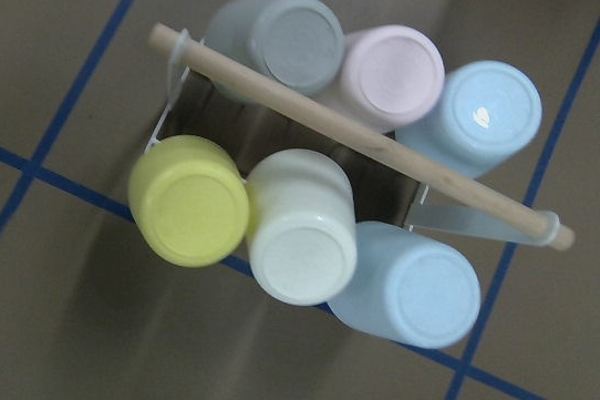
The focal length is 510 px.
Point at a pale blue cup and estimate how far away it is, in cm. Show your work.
Location: (485, 116)
Edge pixels: (443, 91), (512, 155)
Size in the image = √((512 - 443)² + (155 - 91)²) = 94 px
Physical size ≈ 5.3 cm
Depth = focal length · physical size / size in the image = 510 · 5.3 / 94 = 28.8 cm
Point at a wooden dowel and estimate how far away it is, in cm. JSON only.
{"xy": [199, 58], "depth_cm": 25.4}
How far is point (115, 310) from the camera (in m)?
0.40
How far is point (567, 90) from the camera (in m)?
0.48
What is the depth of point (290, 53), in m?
0.28
